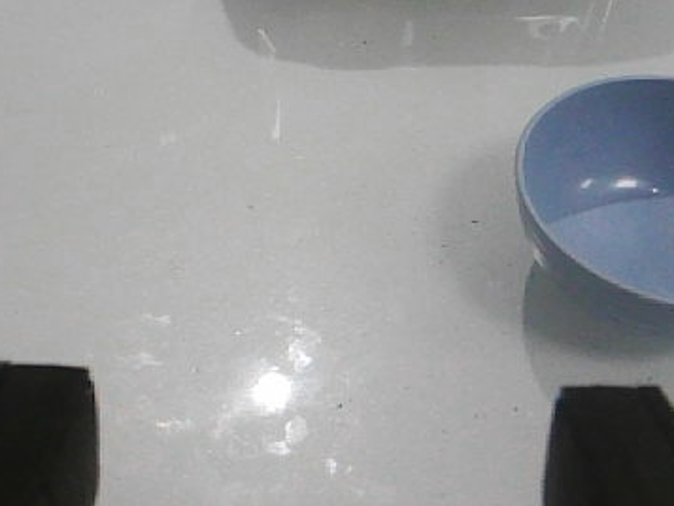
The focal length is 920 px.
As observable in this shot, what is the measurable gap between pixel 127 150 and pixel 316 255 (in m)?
0.122

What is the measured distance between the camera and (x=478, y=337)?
405mm

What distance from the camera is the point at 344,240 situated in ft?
1.446

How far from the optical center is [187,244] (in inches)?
17.28

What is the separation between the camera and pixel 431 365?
1.299ft

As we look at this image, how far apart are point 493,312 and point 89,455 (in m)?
0.322

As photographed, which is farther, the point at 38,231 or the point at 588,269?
the point at 38,231

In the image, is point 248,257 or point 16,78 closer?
point 248,257

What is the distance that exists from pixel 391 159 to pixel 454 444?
0.537 ft

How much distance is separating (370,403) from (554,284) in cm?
10.6

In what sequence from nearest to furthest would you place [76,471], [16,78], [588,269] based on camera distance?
1. [76,471]
2. [588,269]
3. [16,78]

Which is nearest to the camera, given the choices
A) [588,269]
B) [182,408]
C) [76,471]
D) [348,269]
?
[76,471]

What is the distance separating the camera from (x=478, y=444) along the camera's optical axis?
37.2cm

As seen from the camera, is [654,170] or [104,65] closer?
[654,170]

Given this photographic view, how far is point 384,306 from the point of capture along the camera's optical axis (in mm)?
416

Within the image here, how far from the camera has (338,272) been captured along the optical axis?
42.8cm

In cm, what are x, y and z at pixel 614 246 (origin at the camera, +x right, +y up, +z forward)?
(13.1, 0.3, 43.8)

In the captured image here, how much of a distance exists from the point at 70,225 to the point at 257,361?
0.402 ft

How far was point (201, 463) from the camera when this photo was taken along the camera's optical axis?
0.367m

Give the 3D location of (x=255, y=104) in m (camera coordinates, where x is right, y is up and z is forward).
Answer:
(-0.044, 0.081, 0.503)

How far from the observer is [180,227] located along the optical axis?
1.463 feet

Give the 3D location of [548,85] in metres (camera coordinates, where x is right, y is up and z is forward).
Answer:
(0.118, 0.093, 0.513)

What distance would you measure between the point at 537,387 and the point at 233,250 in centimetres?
15.2
